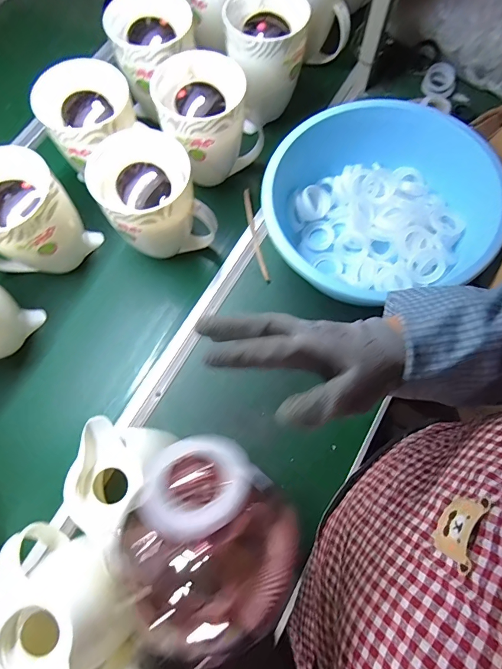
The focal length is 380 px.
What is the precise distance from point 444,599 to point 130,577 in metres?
0.19

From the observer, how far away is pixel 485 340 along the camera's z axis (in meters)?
0.29

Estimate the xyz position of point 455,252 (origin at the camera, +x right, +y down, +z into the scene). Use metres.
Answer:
(0.353, -0.141, 0.660)

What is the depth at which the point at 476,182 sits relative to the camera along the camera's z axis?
0.62 meters

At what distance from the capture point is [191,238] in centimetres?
73.4

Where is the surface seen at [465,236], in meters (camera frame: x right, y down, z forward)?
(0.363, -0.167, 0.648)

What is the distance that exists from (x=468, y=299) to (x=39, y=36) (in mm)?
1375

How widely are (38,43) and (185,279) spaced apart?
0.95m

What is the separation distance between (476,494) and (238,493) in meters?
0.16

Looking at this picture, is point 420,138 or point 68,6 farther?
point 68,6

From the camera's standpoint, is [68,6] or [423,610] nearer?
[423,610]

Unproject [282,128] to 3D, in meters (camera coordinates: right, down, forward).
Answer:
(0.081, -0.531, 0.982)

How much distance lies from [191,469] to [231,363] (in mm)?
76

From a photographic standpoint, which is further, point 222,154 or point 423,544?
point 222,154

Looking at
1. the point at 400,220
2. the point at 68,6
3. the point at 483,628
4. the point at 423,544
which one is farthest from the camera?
the point at 68,6

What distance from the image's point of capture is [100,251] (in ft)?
2.46

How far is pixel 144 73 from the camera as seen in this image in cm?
69.3

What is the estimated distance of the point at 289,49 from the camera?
0.67 m

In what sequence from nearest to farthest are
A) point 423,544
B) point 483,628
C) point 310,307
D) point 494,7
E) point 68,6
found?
point 483,628 → point 423,544 → point 310,307 → point 494,7 → point 68,6

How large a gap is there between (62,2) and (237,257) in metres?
0.95

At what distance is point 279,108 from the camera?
0.78 meters

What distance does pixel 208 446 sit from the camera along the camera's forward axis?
0.24 m

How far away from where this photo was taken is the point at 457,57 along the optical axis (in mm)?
833
